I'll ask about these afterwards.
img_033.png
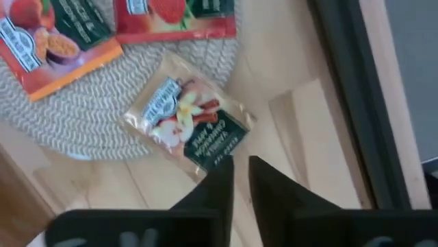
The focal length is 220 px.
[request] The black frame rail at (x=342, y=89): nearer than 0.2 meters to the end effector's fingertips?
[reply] yes
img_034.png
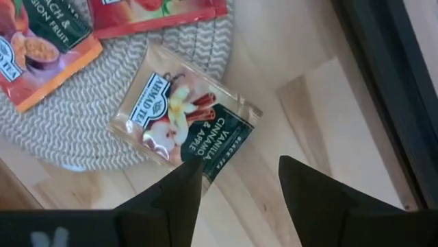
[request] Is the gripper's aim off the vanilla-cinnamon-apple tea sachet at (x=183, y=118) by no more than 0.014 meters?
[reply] no
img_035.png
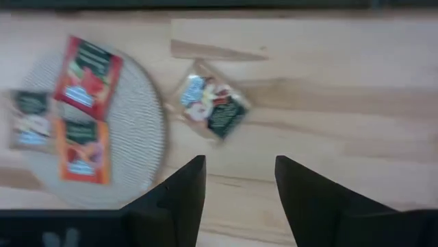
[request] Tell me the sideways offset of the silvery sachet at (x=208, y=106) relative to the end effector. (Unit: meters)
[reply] 0.023 meters to the left
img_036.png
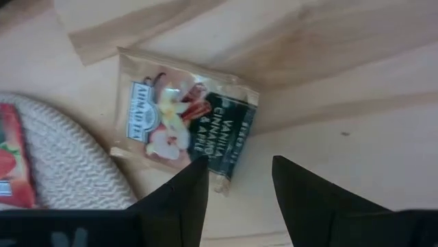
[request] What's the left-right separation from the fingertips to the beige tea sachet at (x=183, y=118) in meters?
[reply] 0.030 meters to the left
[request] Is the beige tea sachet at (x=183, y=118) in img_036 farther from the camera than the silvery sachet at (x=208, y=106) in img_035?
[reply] no
